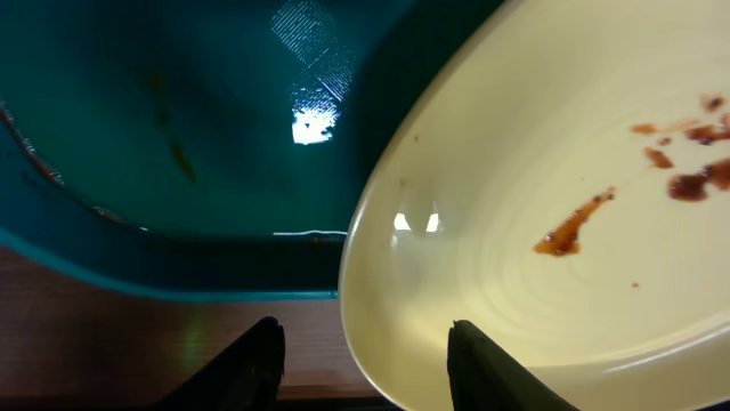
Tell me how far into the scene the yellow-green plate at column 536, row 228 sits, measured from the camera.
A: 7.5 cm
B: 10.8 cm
B
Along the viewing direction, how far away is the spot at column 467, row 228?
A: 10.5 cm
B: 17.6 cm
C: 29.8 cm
A
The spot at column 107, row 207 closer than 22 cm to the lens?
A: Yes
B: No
A
